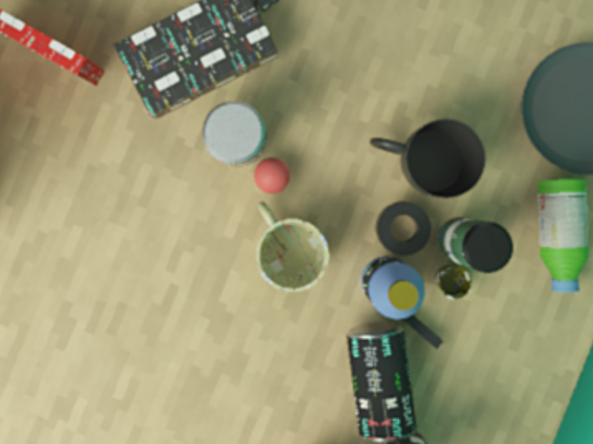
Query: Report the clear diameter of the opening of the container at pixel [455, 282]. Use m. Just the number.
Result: 0.036
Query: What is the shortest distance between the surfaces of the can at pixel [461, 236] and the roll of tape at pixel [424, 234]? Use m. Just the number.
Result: 0.011
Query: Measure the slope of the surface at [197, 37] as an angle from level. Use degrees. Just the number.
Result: 0
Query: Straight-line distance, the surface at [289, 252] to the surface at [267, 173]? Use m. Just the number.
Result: 0.103
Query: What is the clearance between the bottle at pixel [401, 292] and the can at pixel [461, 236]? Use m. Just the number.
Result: 0.044
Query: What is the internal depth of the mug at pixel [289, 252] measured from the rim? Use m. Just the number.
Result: 0.065
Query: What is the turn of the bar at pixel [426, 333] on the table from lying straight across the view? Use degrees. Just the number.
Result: 41
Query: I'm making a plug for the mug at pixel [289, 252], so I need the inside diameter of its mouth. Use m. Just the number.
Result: 0.073
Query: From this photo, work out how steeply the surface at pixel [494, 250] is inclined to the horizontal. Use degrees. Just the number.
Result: 0
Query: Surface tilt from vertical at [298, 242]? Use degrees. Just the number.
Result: 90
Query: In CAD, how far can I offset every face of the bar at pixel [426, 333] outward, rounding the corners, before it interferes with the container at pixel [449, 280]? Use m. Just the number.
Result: 0.041
